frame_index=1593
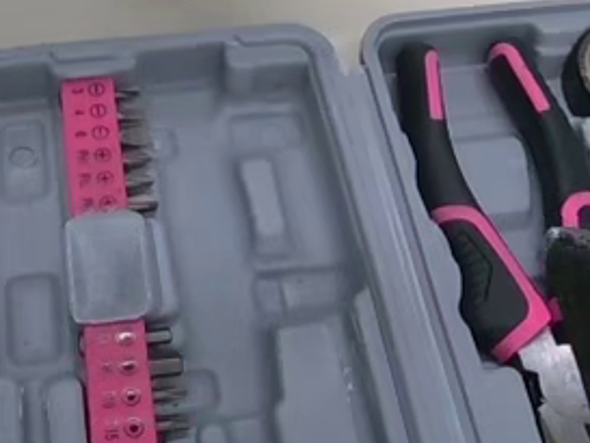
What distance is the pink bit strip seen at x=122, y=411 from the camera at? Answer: 8.2 inches
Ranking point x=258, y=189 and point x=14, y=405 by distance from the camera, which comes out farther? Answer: point x=258, y=189
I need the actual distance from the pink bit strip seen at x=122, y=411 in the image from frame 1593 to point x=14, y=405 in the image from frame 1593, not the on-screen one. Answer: 1.1 inches
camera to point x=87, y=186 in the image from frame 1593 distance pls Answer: 9.3 inches
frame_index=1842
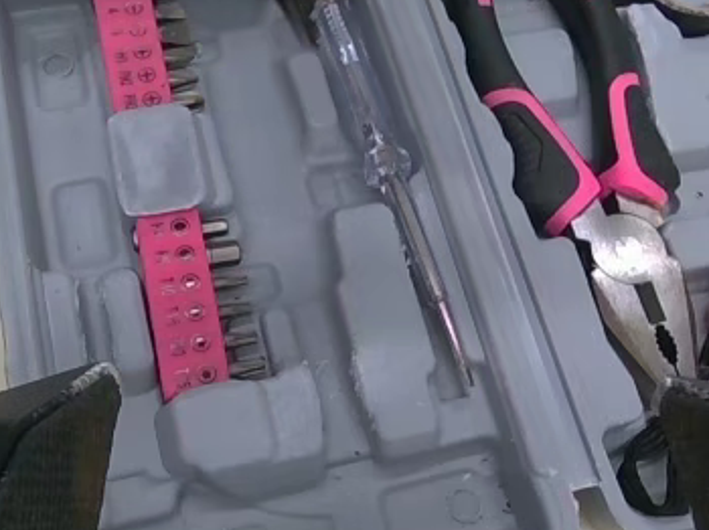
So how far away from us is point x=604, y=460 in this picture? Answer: 7.3 inches
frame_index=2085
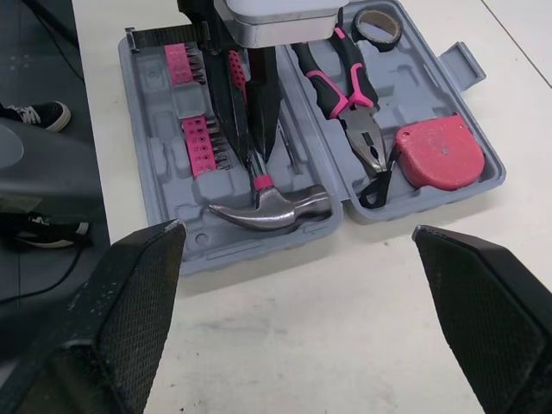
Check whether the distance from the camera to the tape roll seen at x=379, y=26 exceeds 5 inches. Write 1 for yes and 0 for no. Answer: 1
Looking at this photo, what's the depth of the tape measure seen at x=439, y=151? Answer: 9.4 inches
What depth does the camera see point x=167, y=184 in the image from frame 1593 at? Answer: 9.7 inches
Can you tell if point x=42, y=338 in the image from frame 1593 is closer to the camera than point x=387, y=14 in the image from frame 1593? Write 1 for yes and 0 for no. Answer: 1
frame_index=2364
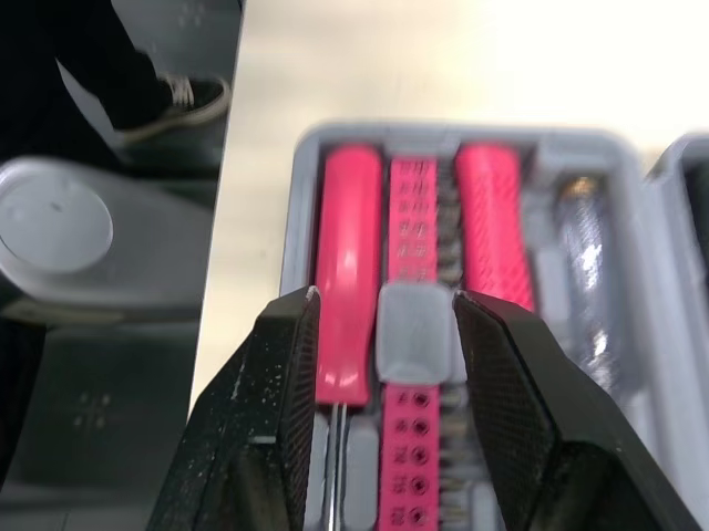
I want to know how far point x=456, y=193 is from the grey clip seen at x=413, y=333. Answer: 2.1 inches
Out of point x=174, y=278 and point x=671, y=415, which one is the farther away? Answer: point x=174, y=278
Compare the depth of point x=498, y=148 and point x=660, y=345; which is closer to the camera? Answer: point x=660, y=345
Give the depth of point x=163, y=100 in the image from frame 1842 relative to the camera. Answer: 8.6 inches
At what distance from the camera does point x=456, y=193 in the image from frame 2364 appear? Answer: 6.1 inches
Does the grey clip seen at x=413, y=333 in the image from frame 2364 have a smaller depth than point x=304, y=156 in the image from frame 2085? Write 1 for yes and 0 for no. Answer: 1
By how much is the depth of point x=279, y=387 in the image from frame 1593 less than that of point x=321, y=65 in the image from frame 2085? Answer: 2.1 inches
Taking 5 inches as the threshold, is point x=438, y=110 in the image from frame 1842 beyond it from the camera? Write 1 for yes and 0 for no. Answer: 1
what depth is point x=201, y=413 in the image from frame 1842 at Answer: 7.0 inches
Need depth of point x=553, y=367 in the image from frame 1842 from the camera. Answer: 7.7 inches
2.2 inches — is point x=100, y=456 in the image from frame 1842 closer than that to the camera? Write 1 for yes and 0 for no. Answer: 0
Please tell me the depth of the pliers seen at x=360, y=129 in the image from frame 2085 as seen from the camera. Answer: 9.7 inches
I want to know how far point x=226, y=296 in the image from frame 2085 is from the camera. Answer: 8.2 inches
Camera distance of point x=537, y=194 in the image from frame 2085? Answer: 9.9 inches
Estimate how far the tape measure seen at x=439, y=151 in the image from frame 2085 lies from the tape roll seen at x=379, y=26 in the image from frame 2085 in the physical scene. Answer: 5.4 inches
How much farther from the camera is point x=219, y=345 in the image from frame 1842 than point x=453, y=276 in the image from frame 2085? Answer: 4.1 inches
